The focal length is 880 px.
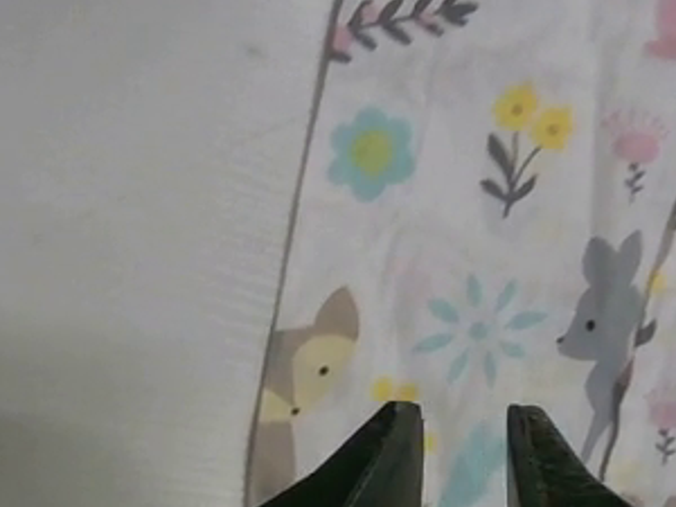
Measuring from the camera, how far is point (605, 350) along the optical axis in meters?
0.296

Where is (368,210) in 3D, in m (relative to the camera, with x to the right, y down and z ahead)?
(0.010, -0.013, 0.269)

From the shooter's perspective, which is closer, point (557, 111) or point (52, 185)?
point (52, 185)

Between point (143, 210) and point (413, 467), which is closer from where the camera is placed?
point (413, 467)

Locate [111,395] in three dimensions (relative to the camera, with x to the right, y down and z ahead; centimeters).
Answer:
(-6.3, 4.1, 26.2)

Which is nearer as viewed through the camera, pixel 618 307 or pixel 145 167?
pixel 145 167

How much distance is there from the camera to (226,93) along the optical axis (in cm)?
25.6

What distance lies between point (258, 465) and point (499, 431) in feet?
0.264

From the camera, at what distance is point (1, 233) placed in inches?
9.80

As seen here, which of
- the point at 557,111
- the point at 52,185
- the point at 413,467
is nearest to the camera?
the point at 413,467

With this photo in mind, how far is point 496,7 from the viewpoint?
26.8 cm

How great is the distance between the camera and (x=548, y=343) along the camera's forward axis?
11.43 inches

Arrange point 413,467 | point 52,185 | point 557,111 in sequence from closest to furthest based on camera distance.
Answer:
point 413,467 → point 52,185 → point 557,111

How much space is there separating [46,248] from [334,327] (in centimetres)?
8.2

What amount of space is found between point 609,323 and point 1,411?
18.9cm

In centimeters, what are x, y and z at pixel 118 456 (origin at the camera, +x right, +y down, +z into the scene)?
(-6.3, 5.9, 26.5)

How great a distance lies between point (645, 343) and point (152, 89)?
18.0 centimetres

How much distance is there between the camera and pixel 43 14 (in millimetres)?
243

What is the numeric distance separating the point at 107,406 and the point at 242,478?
0.045 meters

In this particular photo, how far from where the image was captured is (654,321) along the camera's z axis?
0.979ft

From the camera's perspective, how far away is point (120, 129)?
0.824 ft

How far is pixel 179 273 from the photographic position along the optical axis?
0.855 ft

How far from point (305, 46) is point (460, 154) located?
5.6cm
